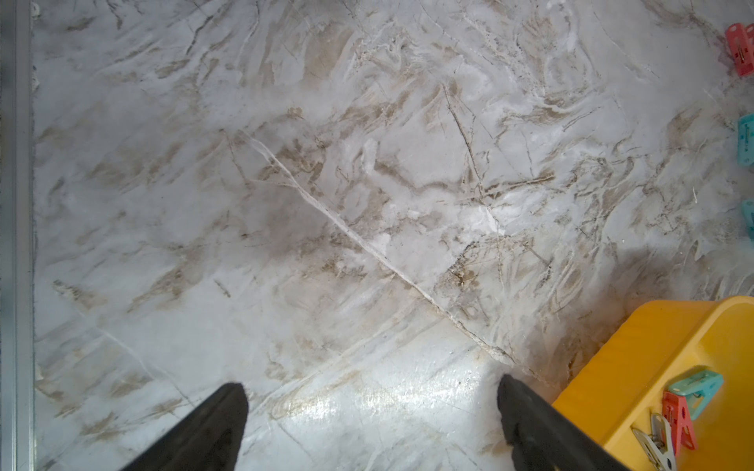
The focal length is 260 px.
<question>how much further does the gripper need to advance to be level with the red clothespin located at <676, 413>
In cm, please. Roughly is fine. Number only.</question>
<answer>10</answer>
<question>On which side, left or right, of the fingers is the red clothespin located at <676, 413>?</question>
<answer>right</answer>
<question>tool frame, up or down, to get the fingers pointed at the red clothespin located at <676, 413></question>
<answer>down</answer>
